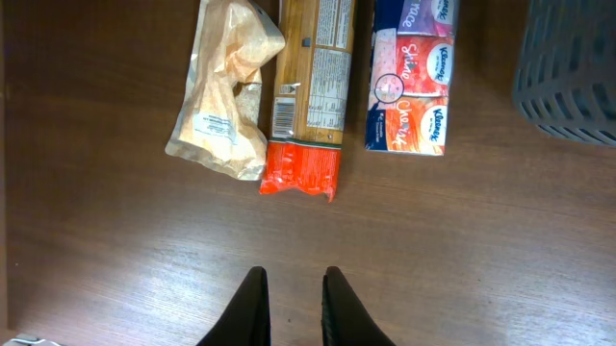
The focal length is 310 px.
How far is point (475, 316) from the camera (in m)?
0.352
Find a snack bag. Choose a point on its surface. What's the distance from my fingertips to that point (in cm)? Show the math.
Where the fingertips would meet: pixel (305, 284), depth ≈ 9.5 cm
Snack bag: pixel (311, 89), depth ≈ 32.8 cm
Ahead = object depth - fingertip depth = 32.8 - 9.5 = 23.3 cm
Right of the fingertips ≈ 0.4 cm
Down from the fingertips ≈ -12.2 cm
Straight-line distance = sqrt(ahead^2 + right^2 + down^2) = sqrt(23.3^2 + 0.4^2 + (-12.2)^2) = 26.3 cm
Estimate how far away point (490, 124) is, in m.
0.328
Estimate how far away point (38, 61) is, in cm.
43.8
